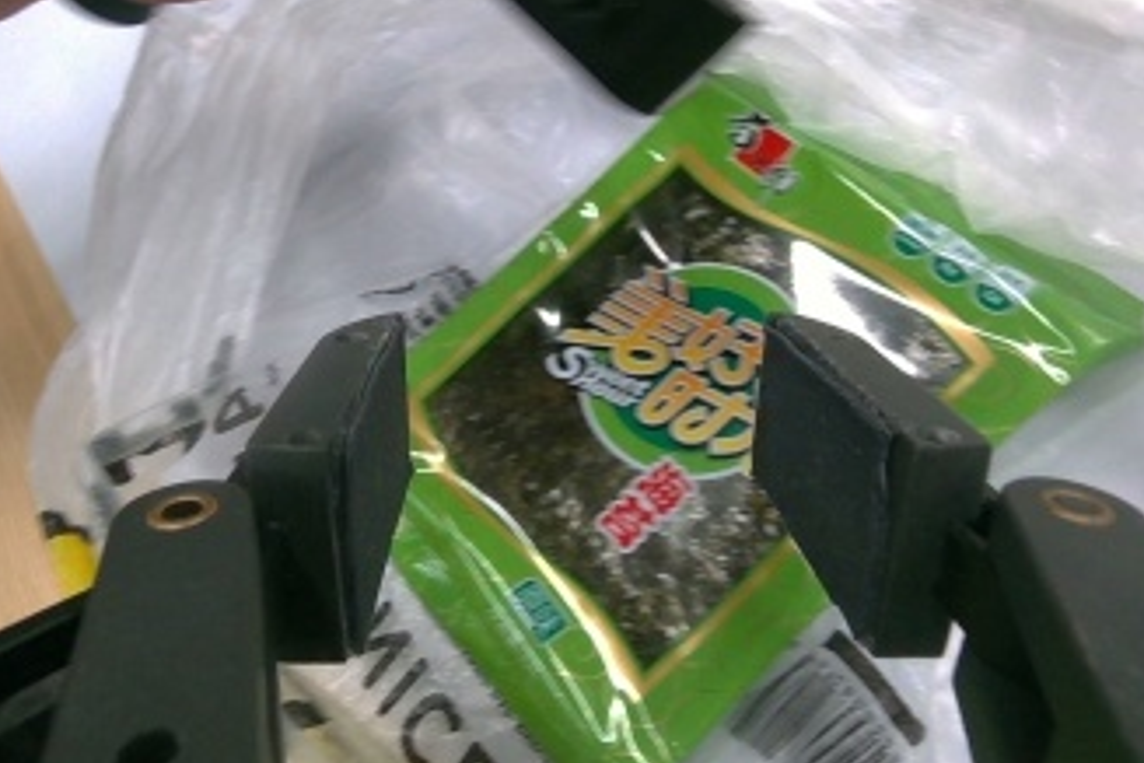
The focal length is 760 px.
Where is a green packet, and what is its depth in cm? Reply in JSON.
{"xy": [599, 565], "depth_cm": 15.4}
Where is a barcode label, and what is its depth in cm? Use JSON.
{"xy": [816, 722], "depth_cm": 13.9}
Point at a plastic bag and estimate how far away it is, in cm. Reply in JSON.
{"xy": [365, 131], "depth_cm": 25.5}
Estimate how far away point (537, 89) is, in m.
0.237
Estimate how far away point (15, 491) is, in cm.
26.5
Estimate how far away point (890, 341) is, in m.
0.153
